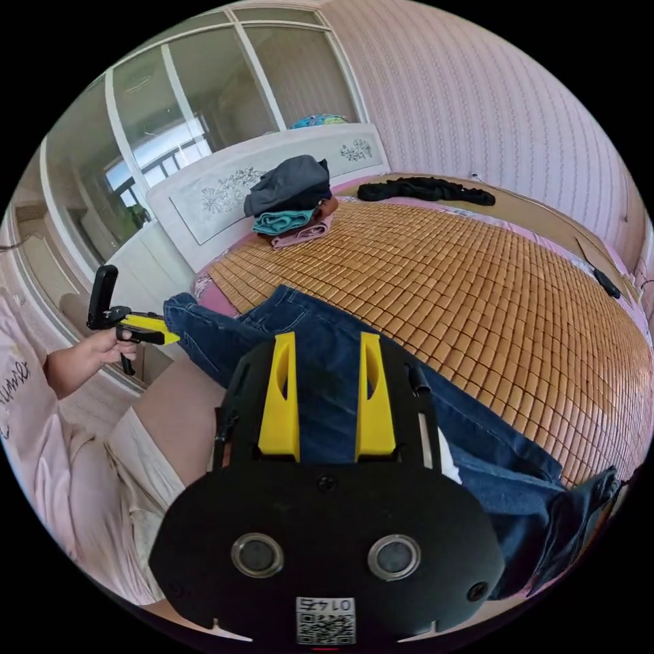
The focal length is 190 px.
The surface at <429, 419> — depth, in centimetres? Format: JSON

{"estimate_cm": 6.6}

How far is the surface at <398, 233> from me, looking through this camera, in centimetres? Format: JSON

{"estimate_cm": 48.8}

Which is nearest the camera out of the surface at <375, 349> and the surface at <434, 277>? Format: JSON

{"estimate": "surface at <375, 349>"}

Checking: how far is the surface at <370, 263> from my camera right now, in centimetres? Format: JSON

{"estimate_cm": 42.3}

